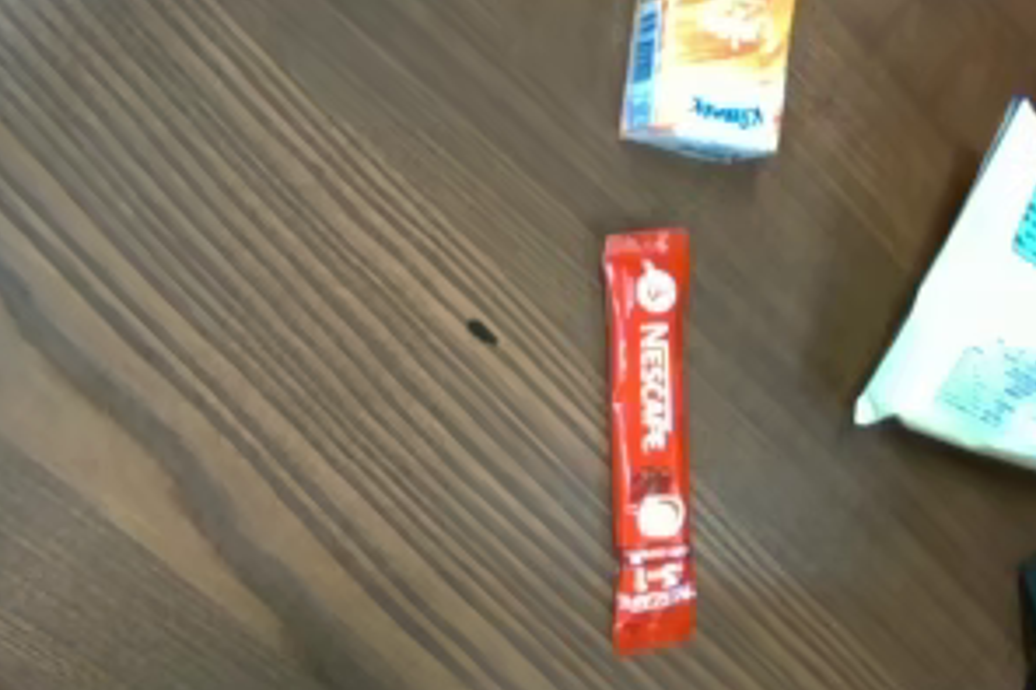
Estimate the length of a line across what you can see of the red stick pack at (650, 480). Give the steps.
True size ≈ 15.6 cm
Endpoints: (646, 233), (654, 646)
Apparent size = √((654 − 646)² + (646 − 233)²) = 413 px
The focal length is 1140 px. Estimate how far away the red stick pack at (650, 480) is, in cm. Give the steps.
Depth = focal length × true size ÷ apparent size = 1140 × 15.6 ÷ 413 = 43.1 cm
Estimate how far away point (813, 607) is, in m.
0.452
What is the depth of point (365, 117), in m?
0.391
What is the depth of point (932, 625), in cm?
47.0
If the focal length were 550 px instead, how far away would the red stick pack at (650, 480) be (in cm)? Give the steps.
Depth = focal length × true size ÷ apparent size = 550 × 15.6 ÷ 413 = 20.8 cm
